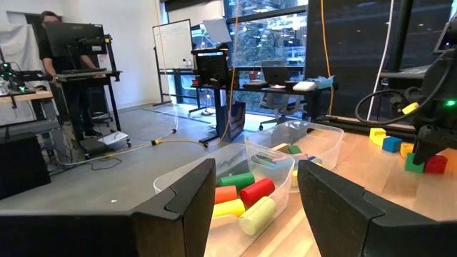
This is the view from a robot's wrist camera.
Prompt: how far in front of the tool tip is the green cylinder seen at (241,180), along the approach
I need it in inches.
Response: 10.2 in more.

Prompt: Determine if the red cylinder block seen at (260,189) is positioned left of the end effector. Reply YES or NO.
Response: NO

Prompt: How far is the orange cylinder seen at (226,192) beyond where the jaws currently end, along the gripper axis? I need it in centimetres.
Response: 22.6 cm from the fingertips.

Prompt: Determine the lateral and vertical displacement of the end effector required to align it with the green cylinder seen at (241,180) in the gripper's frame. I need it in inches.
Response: In the tool frame, pointing the fingers straight at the green cylinder seen at (241,180) calls for a shift of 0.3 in right and 6.6 in down.

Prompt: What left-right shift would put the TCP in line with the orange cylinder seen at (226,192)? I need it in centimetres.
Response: Close to 1.8 cm left.

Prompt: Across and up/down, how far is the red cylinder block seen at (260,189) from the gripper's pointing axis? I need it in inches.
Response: It's 1.6 in right and 6.6 in down in the gripper's frame.

